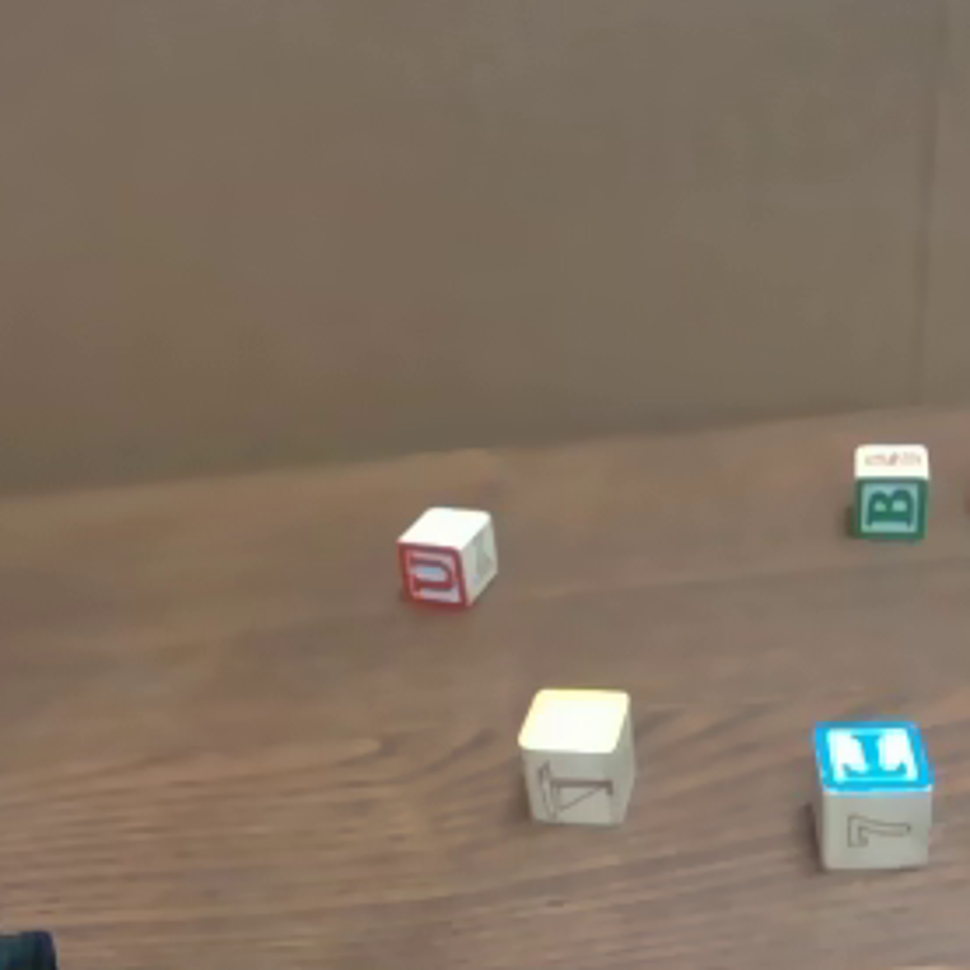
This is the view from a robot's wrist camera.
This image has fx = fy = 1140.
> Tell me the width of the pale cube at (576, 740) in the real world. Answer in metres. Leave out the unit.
0.032
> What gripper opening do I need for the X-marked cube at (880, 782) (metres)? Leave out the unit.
0.029
